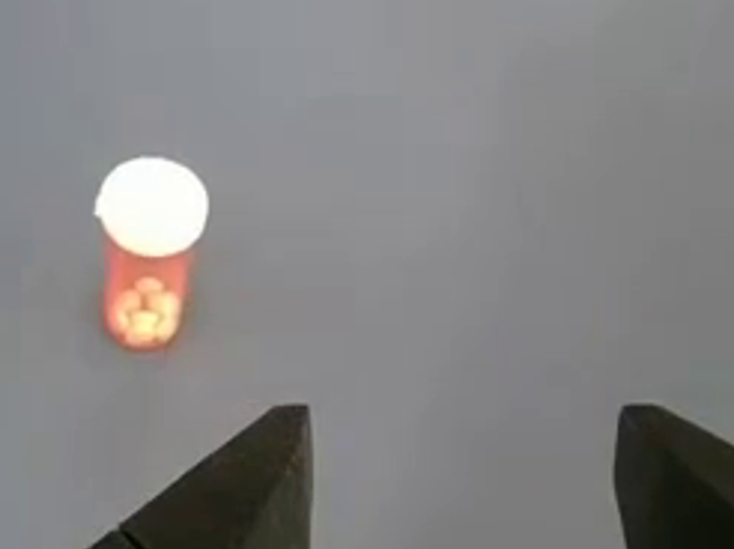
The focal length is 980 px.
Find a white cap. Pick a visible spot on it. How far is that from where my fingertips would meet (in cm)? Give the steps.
Where the fingertips would meet: pixel (490, 458), depth ≈ 10.9 cm
White cap: pixel (153, 198), depth ≈ 24.8 cm
Ahead = object depth − fingertip depth = 24.8 − 10.9 = 13.9 cm
Right of the fingertips ≈ -7.2 cm
Down from the fingertips ≈ -4.2 cm
Distance = √(ahead² + right² + down²) = √(13.9² + (-7.2)² + (-4.2)²) = 16.2 cm
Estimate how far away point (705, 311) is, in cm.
35.9
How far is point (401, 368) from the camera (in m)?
0.311
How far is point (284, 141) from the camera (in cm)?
35.1
